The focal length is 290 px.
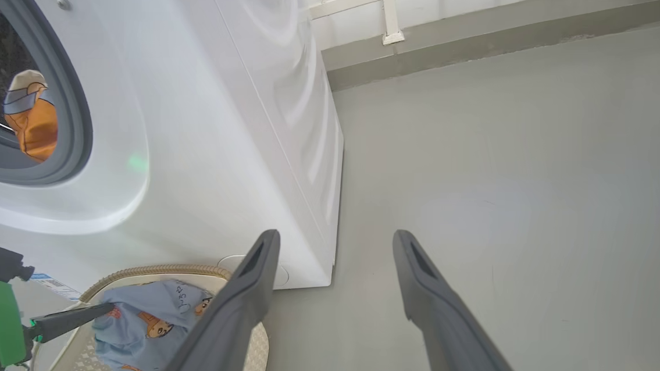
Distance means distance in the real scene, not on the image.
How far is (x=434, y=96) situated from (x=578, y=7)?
45.6 cm

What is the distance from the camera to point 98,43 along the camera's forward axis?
0.703ft

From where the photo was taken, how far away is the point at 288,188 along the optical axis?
311 millimetres

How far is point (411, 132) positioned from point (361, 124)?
5.66 inches

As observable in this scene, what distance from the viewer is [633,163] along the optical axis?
42.9 cm

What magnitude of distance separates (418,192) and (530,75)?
18.23 inches

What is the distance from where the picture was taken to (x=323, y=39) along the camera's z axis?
0.901 meters

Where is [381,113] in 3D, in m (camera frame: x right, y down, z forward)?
(0.138, -0.192, 0.757)

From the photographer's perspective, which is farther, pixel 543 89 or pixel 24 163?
pixel 543 89

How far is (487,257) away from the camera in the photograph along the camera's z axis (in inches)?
15.43

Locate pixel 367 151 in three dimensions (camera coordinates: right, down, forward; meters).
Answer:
(0.086, -0.077, 0.649)

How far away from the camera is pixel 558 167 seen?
469mm

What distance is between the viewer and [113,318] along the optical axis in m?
0.358

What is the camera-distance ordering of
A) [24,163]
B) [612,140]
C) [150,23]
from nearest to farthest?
1. [150,23]
2. [24,163]
3. [612,140]

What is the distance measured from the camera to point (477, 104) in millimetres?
664

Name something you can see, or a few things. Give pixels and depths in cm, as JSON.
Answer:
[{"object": "grey rubber seal", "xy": [81, 129], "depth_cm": 27.3}, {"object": "white washing machine", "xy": [217, 129], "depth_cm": 24.1}]

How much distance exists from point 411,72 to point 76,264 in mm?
895

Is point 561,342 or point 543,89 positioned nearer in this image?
point 561,342
